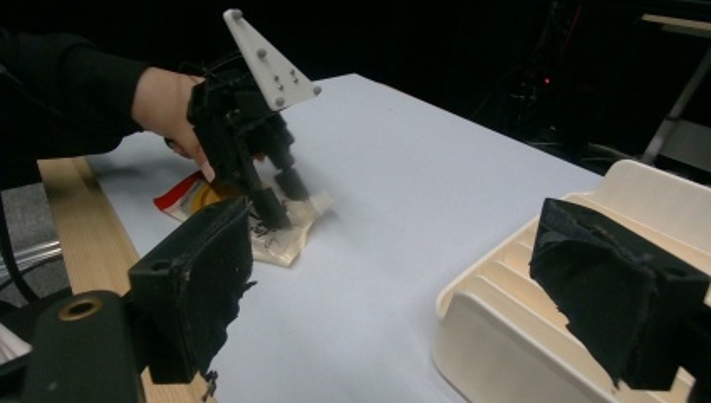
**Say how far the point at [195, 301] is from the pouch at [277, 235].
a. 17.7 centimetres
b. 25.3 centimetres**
b.

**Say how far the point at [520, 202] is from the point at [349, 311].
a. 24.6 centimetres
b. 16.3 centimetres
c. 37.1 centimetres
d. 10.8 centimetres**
a.

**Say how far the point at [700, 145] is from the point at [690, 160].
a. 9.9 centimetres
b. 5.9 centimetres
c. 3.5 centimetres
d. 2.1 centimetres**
b.

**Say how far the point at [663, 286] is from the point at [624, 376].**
2.0 centimetres.

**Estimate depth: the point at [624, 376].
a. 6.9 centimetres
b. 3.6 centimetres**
a.

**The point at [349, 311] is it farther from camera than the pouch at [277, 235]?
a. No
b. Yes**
a.

